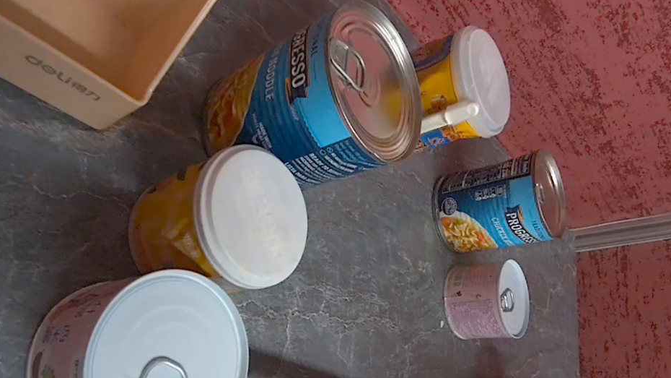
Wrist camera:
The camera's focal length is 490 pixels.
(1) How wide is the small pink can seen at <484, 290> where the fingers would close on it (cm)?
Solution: It measures about 9.1 cm.
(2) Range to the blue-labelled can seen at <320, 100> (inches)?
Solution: About 9.8 in from the camera.
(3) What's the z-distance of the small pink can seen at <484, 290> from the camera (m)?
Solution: Maybe 0.487 m.
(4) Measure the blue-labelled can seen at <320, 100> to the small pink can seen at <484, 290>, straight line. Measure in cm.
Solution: Approximately 30.2 cm.
